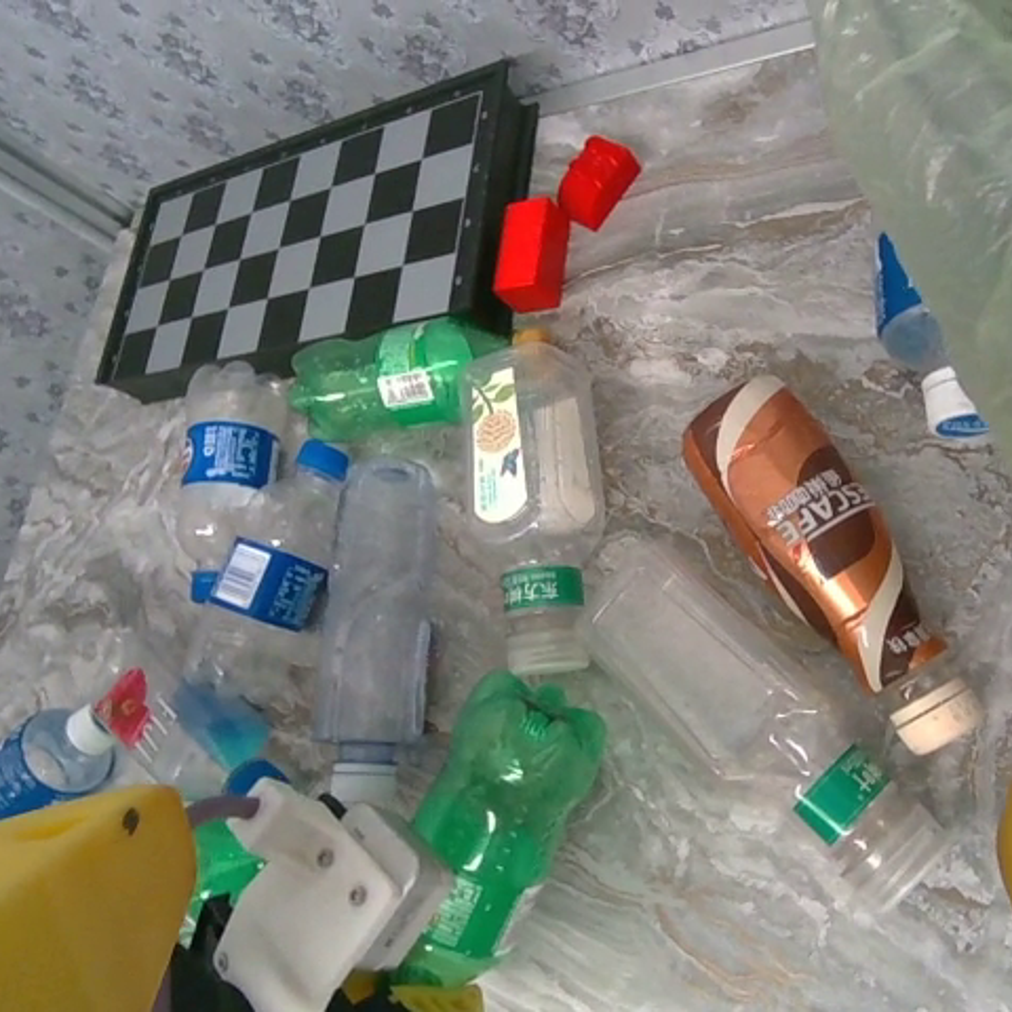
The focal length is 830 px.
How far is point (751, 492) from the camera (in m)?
0.340
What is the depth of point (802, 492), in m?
0.330
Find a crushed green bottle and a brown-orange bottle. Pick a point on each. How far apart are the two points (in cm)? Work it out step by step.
Crushed green bottle: pixel (500, 812), depth ≈ 33.9 cm
Brown-orange bottle: pixel (806, 528), depth ≈ 32.6 cm
Difference across the image ≈ 17.0 cm
Depth difference = 33.9 - 32.6 = 1.3 cm
Straight-line distance = √(difference across the image² + depth difference²) = √(17.0² + 1.3²) = 17.0 cm
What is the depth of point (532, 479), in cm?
39.3
